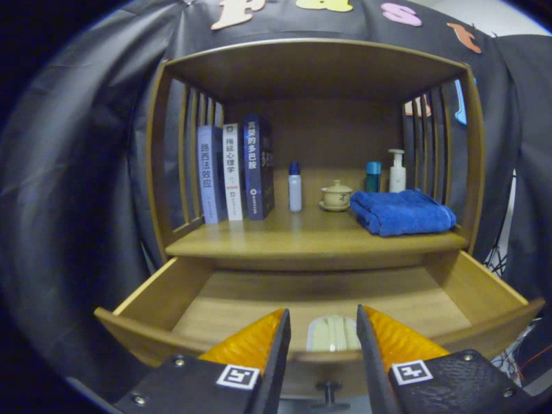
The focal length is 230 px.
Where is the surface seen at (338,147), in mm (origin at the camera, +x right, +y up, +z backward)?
(169, 196, -605)

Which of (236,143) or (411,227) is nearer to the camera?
(411,227)

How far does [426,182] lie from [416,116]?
0.687ft

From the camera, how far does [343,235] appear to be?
367mm

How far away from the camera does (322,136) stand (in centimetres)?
60.3

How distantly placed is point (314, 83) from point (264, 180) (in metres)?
0.297

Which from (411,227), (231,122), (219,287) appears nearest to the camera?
(411,227)

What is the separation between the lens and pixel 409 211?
0.341 m

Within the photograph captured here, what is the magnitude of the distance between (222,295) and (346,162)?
0.507m

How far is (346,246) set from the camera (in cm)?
32.0

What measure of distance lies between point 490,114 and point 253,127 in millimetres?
924

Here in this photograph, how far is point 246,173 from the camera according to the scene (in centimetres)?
49.2

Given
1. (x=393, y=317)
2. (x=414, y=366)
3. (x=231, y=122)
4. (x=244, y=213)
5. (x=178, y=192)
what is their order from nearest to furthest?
(x=414, y=366) → (x=393, y=317) → (x=244, y=213) → (x=231, y=122) → (x=178, y=192)

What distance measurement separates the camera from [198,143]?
47.0 centimetres

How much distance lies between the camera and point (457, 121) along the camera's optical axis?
0.572 meters

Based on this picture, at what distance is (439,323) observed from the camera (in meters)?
0.235

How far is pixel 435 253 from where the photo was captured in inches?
14.33

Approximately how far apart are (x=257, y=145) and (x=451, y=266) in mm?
479

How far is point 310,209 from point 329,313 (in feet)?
1.060

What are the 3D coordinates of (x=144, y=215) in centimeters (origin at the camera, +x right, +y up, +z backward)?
(-47.2, -2.1, -70.3)

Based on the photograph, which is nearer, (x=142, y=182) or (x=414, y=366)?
(x=414, y=366)

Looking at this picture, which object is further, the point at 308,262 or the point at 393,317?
the point at 308,262

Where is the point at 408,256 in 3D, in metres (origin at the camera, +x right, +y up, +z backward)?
(0.280, -0.120, -0.412)
